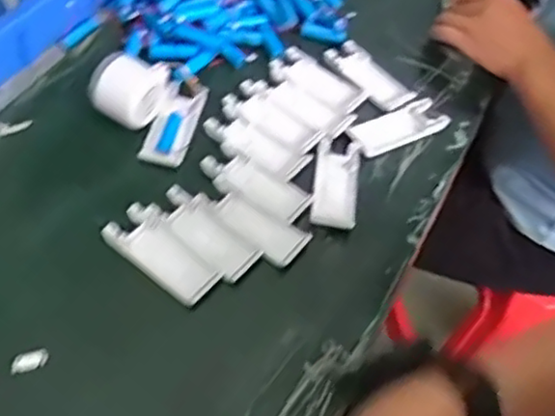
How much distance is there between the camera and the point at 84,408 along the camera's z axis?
485mm

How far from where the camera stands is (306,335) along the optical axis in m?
0.53

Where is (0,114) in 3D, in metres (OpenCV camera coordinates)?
(-0.269, -0.091, 0.620)

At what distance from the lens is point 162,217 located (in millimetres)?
571

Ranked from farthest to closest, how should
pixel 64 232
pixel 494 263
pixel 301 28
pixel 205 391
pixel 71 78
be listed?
pixel 494 263
pixel 301 28
pixel 71 78
pixel 64 232
pixel 205 391

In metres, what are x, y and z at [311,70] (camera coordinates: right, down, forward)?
(0.037, -0.151, 0.723)

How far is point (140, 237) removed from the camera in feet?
1.83

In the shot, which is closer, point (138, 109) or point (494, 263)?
point (138, 109)

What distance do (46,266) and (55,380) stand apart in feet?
0.37

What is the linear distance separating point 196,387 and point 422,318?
3.230ft

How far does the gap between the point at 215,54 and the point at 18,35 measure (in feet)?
0.67

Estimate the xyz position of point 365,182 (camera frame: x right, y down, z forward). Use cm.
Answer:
(8.5, -2.4, 64.1)

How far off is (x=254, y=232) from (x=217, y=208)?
40mm

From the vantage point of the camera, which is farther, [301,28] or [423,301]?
[423,301]

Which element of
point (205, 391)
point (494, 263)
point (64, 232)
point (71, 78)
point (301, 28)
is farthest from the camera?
point (494, 263)

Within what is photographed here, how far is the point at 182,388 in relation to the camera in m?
0.51

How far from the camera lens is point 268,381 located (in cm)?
51.1

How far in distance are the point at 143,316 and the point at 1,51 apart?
30.8 centimetres

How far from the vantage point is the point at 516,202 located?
84.7cm

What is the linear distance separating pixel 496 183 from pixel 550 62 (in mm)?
216

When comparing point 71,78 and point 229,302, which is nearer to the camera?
point 229,302

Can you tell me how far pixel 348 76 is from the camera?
0.73 metres

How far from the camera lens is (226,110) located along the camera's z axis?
67.2 cm
